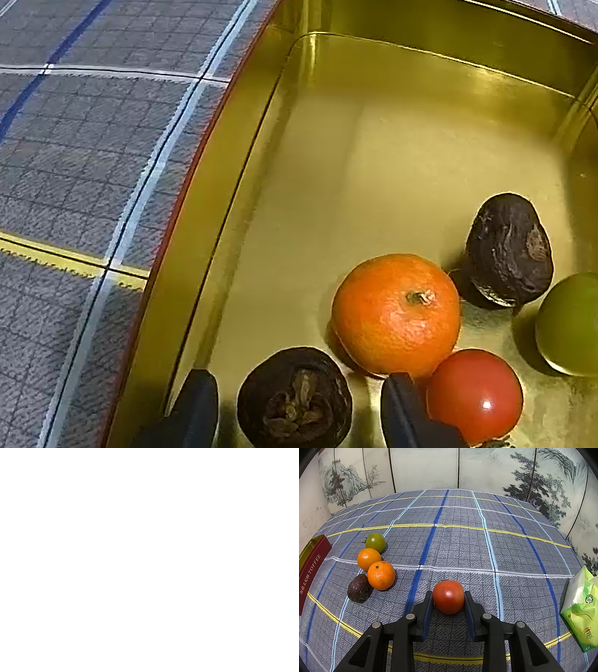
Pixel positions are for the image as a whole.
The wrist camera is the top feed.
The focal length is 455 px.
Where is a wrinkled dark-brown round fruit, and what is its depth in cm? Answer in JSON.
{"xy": [295, 405], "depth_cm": 12.4}
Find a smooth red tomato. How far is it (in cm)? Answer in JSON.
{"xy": [474, 395], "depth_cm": 12.2}
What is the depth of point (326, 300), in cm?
16.2
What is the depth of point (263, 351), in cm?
15.3
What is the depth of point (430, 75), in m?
0.21
